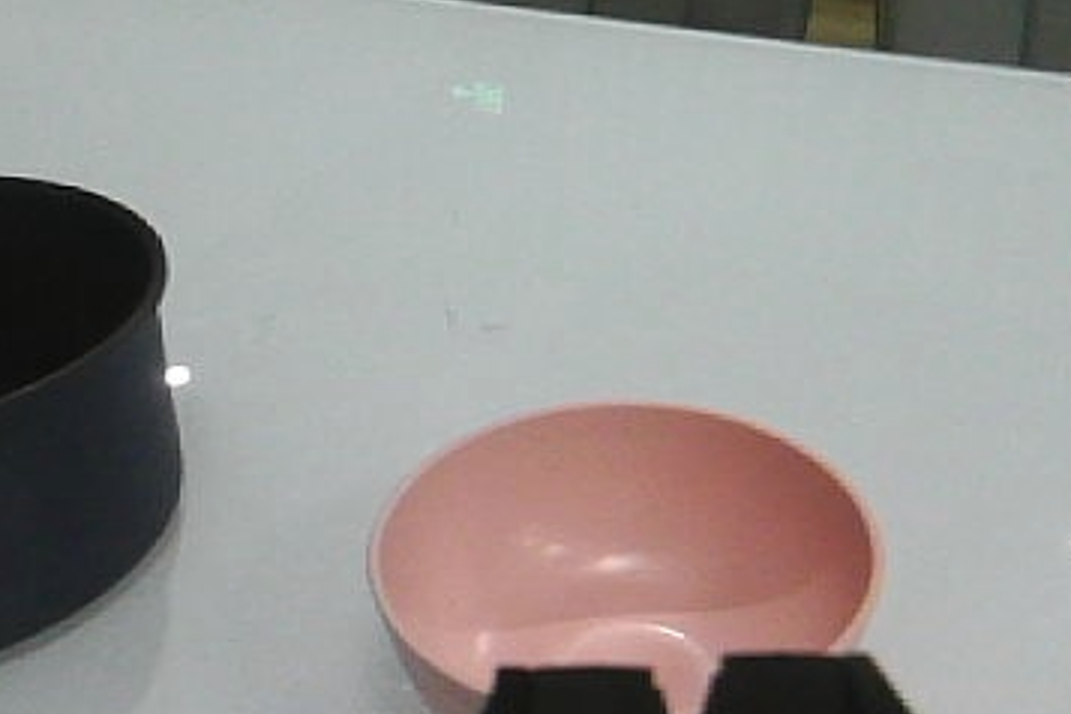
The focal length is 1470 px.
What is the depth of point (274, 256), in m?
0.65
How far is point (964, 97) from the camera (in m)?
0.83
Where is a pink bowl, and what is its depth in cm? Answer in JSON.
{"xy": [616, 535], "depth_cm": 44.6}
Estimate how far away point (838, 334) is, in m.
0.60
